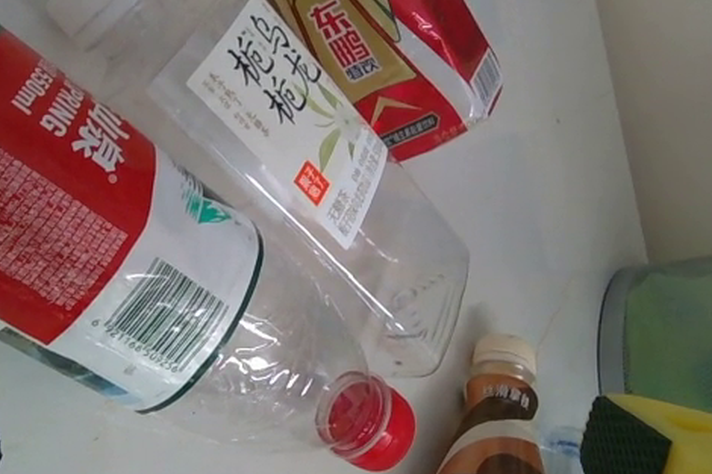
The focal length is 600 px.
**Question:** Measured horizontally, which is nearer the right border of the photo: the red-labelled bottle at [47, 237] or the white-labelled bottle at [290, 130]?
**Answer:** the white-labelled bottle

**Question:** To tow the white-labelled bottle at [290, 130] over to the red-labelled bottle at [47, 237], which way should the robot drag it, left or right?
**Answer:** left

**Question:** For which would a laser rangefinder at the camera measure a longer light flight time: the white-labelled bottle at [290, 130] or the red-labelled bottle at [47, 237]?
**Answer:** the white-labelled bottle

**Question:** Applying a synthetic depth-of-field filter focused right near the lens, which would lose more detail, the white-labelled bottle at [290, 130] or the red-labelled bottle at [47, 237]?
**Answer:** the white-labelled bottle

